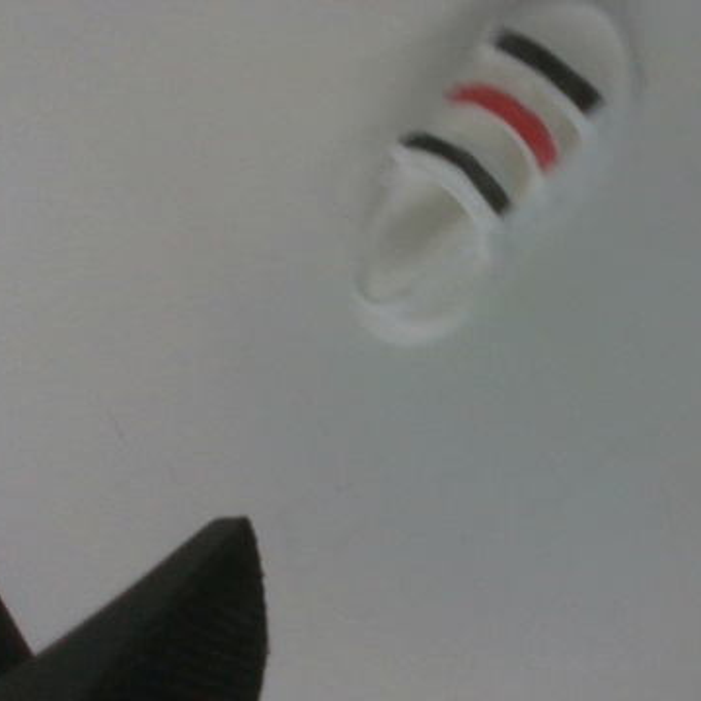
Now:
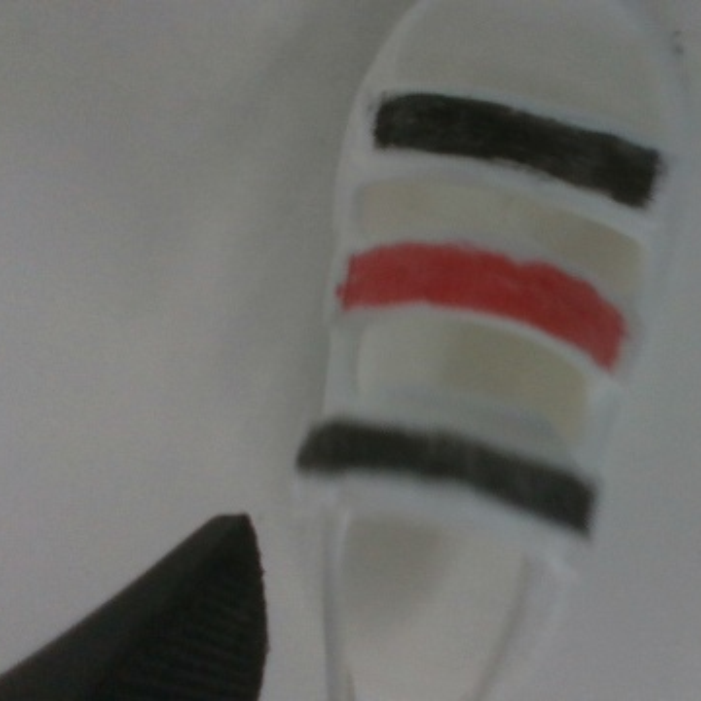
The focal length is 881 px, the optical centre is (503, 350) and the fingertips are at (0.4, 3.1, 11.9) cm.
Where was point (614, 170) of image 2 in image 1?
[579, 91]
